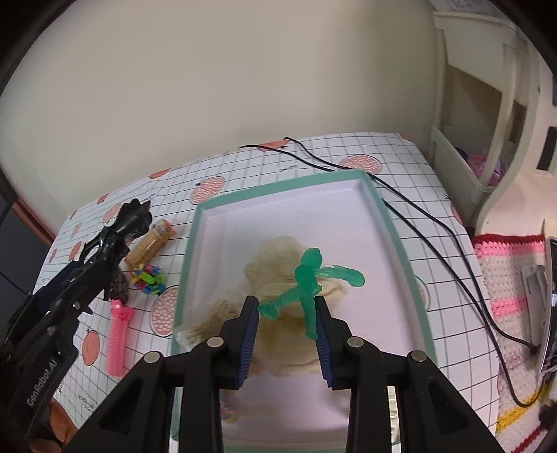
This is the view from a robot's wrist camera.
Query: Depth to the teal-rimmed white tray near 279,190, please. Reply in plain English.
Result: Measured from the camera, the teal-rimmed white tray near 279,190 is 27.5 cm away.
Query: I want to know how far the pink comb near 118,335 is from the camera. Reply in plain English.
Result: The depth at the pink comb near 118,335 is 20.1 cm.
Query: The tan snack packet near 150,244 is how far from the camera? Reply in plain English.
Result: The estimated depth of the tan snack packet near 150,244 from the camera is 27.2 cm.
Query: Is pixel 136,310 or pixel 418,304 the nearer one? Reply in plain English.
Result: In this photo, of pixel 136,310 and pixel 418,304, the one closer to the camera is pixel 418,304.
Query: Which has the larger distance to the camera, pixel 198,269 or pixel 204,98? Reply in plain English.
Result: Between pixel 198,269 and pixel 204,98, the greater distance from the camera belongs to pixel 204,98.
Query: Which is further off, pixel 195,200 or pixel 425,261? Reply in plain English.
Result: Given pixel 195,200 and pixel 425,261, the farther one from the lens is pixel 195,200.
